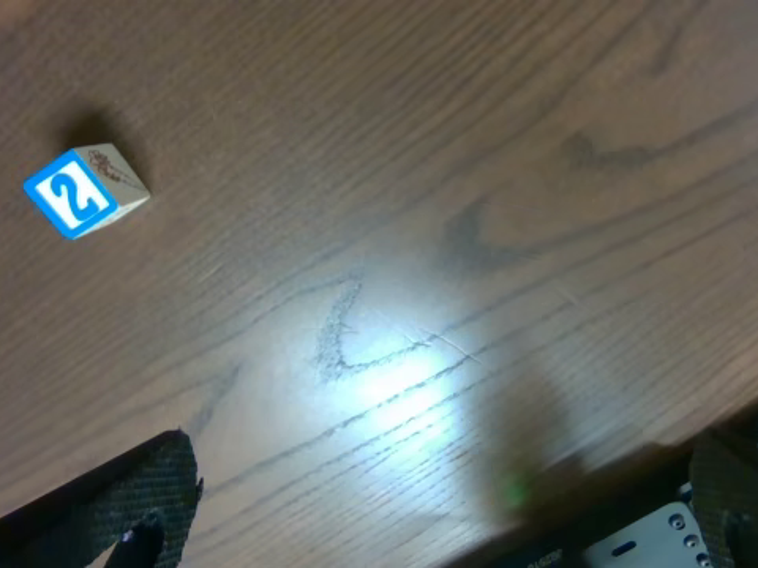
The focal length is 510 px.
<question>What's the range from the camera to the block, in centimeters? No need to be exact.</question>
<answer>22 cm</answer>
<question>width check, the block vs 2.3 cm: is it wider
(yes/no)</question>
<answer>yes</answer>
